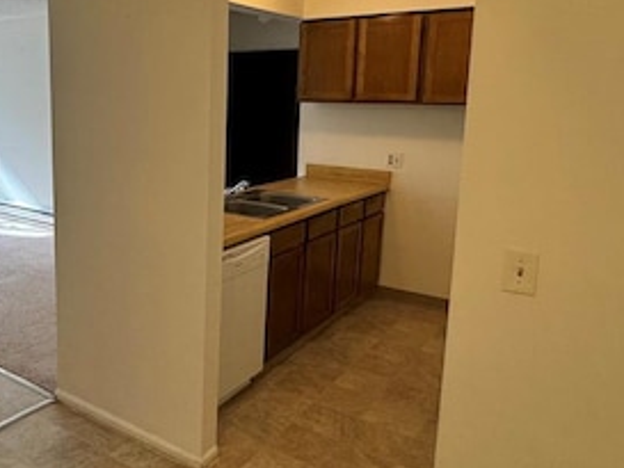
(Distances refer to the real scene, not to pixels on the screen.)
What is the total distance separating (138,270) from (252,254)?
2.07 ft

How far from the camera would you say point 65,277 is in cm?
258

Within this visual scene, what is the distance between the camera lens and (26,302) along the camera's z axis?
3931 millimetres

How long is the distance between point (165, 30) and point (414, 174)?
2.74 metres

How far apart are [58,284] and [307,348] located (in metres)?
1.66

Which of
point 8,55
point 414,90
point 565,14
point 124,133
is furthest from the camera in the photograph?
point 8,55

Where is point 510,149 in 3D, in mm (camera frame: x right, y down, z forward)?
(496, -233, 1698)

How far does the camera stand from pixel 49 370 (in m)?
3.02

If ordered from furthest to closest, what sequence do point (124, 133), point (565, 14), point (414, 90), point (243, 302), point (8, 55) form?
point (8, 55) > point (414, 90) > point (243, 302) > point (124, 133) > point (565, 14)

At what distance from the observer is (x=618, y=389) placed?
174 centimetres

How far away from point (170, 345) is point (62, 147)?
102 centimetres

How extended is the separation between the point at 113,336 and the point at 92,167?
0.78 m

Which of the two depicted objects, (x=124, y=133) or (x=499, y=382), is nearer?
(x=499, y=382)

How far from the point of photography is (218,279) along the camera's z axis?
233 cm

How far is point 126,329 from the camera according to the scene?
8.08 ft

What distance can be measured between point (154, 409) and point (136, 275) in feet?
1.97

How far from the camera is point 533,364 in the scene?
5.90 ft

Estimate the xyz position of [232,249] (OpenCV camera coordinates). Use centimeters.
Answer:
(-39, 7, 265)

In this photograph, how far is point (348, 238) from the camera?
13.2 ft

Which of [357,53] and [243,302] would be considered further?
[357,53]

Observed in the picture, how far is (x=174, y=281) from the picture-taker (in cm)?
229

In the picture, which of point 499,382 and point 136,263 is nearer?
point 499,382

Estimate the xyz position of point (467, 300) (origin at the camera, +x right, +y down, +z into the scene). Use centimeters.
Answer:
(41, 18, 183)
